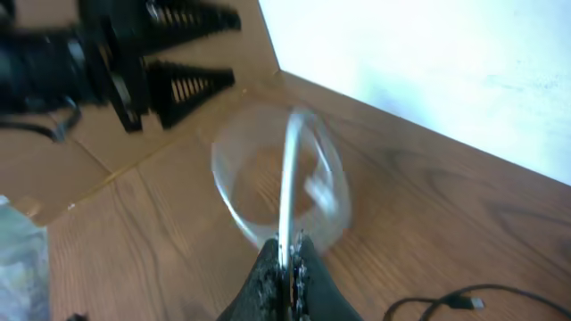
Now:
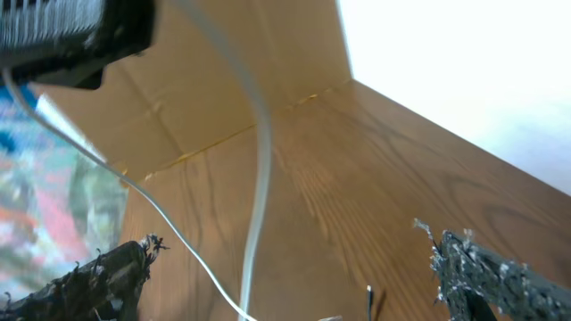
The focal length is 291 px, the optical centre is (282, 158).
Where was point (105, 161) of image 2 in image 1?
[8, 202]
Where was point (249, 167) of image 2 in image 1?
[192, 174]
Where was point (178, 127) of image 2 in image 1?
[99, 144]
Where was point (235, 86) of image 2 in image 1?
hidden
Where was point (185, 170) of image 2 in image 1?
[117, 191]
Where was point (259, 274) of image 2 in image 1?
[233, 284]
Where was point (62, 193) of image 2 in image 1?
out of view
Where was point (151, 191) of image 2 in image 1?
[78, 223]
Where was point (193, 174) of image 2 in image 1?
[128, 193]
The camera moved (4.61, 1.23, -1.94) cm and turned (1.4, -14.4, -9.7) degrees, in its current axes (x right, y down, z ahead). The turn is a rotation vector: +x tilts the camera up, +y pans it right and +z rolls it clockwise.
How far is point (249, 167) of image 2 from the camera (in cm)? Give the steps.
In image 1: (192, 174)
Lens distortion: small
With the camera's turn undone = (192, 174) rotated by (-1.4, 14.4, 9.7) degrees = (266, 172)
Shift in x = 266 - 249 = 17 px
Pixels from centre = 266 - 282 = -16 px
Depth = (focal length * move right - pixels from centre * move ahead) / shift = (291 * 4.61 - (-16) * (-1.94)) / 17 = (1341.51 - 31.04) / 17 = 1310.47 / 17 = 77.1 cm
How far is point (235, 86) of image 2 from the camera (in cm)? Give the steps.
In image 1: hidden, so can't triangulate
Estimated depth ~ 85.6 cm
